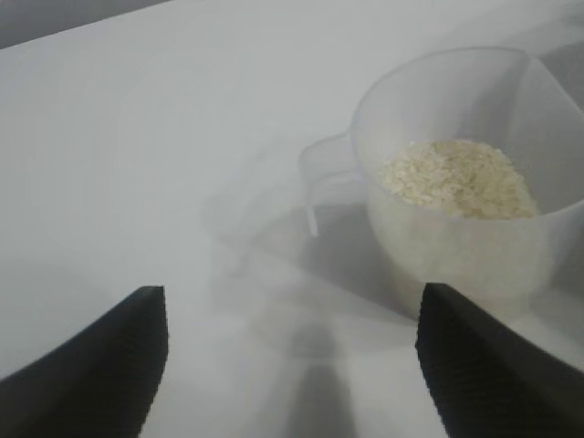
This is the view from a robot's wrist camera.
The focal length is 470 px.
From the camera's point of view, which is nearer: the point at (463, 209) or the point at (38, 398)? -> point at (38, 398)
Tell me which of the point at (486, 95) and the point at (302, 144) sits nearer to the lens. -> point at (486, 95)
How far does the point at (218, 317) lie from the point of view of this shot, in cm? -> 19.8
